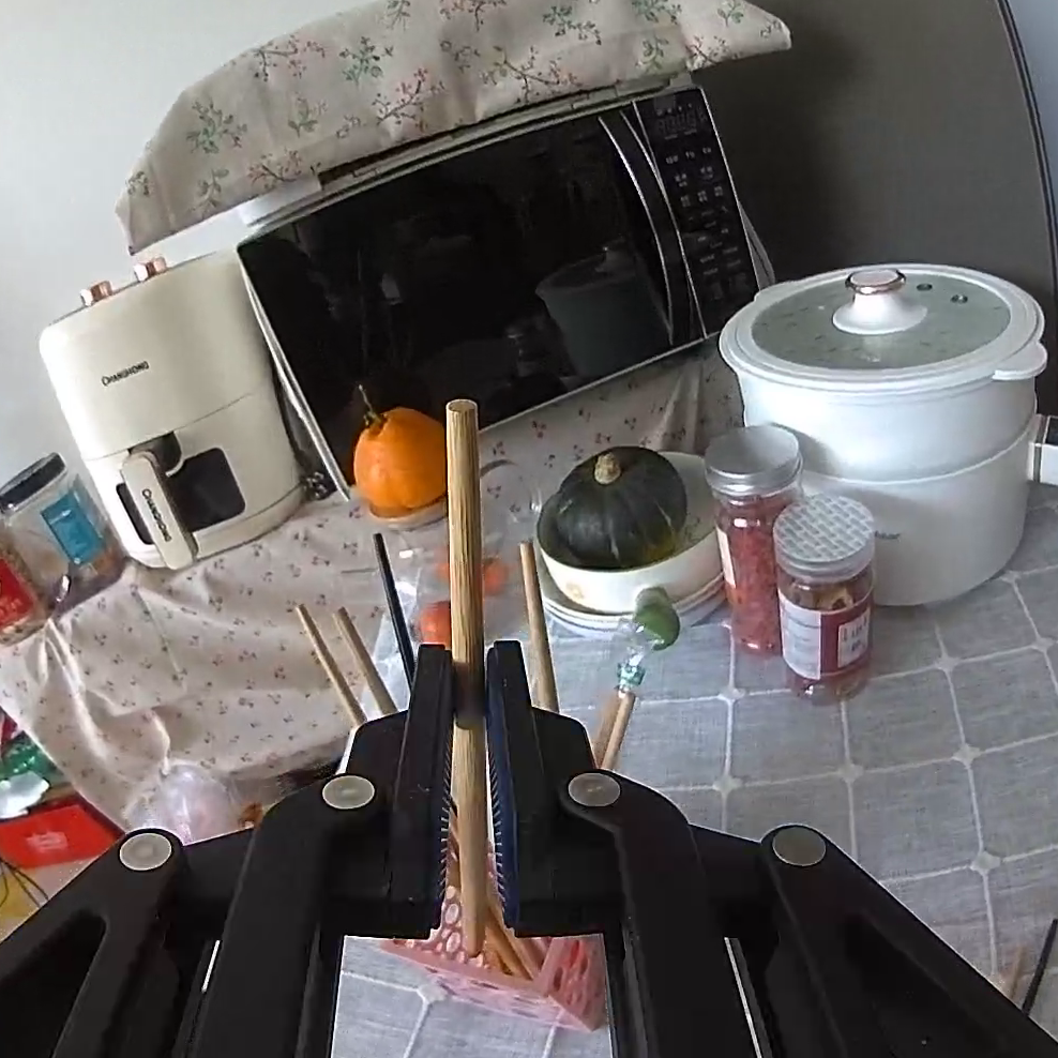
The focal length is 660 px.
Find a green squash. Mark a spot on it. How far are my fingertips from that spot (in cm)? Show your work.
Where the fingertips would meet: at (478, 676), depth ≈ 12.9 cm
Green squash: at (619, 511), depth ≈ 44.8 cm
Ahead = object depth − fingertip depth = 44.8 − 12.9 = 31.9 cm
Right of the fingertips ≈ 10.0 cm
Down from the fingertips ≈ -2.5 cm
Distance = √(ahead² + right² + down²) = √(31.9² + 10.0² + (-2.5)²) = 33.5 cm
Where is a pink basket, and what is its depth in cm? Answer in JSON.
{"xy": [565, 995], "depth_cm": 20.8}
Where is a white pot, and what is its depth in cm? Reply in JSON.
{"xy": [898, 376], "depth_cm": 29.6}
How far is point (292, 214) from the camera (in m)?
0.492
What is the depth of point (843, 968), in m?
0.040
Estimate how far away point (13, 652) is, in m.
0.614
